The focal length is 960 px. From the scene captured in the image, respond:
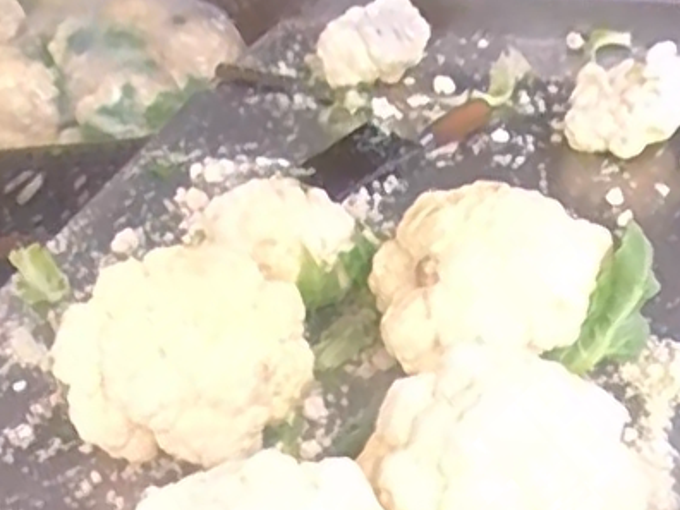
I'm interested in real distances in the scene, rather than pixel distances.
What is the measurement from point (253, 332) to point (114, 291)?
107 mm

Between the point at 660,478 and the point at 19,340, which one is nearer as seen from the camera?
the point at 660,478

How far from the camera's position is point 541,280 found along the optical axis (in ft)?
2.22

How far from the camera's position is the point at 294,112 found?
3.621 ft

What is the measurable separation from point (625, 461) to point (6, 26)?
1.11m

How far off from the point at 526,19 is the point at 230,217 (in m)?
0.56

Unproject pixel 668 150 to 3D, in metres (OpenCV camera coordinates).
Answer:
(0.338, -0.108, 0.989)

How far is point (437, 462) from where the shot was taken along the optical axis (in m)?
0.56

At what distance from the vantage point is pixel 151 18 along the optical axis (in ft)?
4.93

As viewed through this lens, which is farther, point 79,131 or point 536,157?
point 79,131

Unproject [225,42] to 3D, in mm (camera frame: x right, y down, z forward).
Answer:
(-170, -317, 1436)

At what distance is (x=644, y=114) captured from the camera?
973 millimetres

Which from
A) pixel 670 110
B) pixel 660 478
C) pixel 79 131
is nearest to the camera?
pixel 660 478

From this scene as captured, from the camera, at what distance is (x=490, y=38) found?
1196mm

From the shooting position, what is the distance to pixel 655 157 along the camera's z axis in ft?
3.22

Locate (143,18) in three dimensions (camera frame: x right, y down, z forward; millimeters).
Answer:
(-302, -364, 1485)

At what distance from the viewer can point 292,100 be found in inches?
43.92

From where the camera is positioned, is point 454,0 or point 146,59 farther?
point 146,59

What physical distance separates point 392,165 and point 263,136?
0.16 metres

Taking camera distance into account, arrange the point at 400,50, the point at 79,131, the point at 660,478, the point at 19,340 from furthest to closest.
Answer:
the point at 79,131, the point at 400,50, the point at 19,340, the point at 660,478

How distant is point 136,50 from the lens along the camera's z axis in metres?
1.40

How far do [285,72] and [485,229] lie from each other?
53.9 centimetres

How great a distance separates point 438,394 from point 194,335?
0.18m
